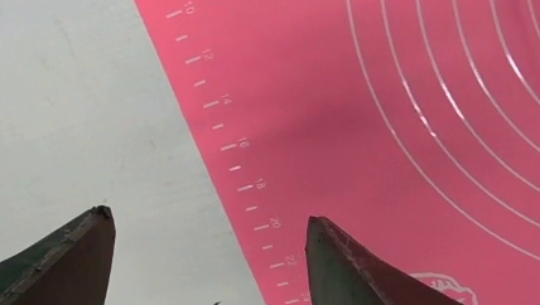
the camera and the surface at (481, 299) less than 100 millimeters apart?
Options: Yes | No
No
Less than 300 millimeters from the camera: is that where the surface at (73, 57) is?
Options: No | Yes
Yes
Camera distance of the surface at (422, 224)?
Options: 414 millimeters | 230 millimeters | 128 millimeters | 745 millimeters
230 millimeters
What depth does the camera see the surface at (163, 274) at?
Options: 54 millimeters | 117 millimeters | 255 millimeters | 25 millimeters
255 millimeters
what is distance between the surface at (481, 299) and the surface at (73, 57)
Options: 54 millimeters | 104 millimeters | 201 millimeters
201 millimeters
What's the as-the-crow-flies distance from the surface at (311, 193) to the surface at (422, 224)?
Options: 47 millimeters | 124 millimeters | 76 millimeters
47 millimeters
Compared with the surface at (311, 193), is the surface at (316, 238) closer to the camera?
Options: No | Yes
Yes
Can you tell how far the surface at (366, 40) is from the camera?
Options: 210 millimeters | 300 millimeters
210 millimeters
